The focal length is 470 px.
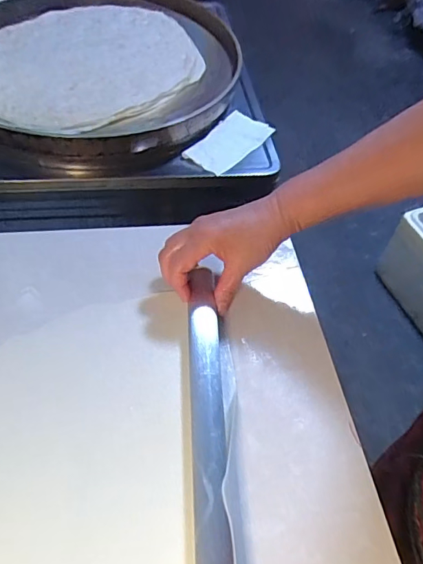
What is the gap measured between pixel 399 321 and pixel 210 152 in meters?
1.132

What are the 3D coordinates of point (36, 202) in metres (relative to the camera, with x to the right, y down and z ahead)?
(-0.291, -0.132, 0.790)

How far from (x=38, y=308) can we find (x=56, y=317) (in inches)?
0.87

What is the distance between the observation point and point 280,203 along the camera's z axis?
47.9cm

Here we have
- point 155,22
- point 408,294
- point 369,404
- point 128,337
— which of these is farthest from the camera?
point 408,294

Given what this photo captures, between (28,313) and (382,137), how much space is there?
1.284 ft

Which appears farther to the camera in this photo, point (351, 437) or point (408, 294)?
point (408, 294)

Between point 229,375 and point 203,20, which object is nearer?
point 229,375

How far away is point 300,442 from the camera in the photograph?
43.8 cm

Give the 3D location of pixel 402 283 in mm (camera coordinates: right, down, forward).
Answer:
(681, 7, 1705)

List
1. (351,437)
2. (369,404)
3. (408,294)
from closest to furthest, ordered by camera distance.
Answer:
(351,437) → (369,404) → (408,294)

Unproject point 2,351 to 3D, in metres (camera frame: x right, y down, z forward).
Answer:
(-0.208, 0.069, 0.467)

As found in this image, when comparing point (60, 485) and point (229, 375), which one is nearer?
point (60, 485)

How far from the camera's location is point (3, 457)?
400mm

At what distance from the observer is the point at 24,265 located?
538 mm

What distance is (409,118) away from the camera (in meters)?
0.435

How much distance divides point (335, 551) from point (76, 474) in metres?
0.225

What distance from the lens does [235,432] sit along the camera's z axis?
1.442ft

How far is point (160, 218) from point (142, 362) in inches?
17.87

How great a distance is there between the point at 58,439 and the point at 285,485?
20.6 centimetres

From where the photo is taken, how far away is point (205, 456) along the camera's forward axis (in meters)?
0.393

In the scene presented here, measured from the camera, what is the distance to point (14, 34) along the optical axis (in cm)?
92.6

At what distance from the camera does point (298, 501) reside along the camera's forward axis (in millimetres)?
403
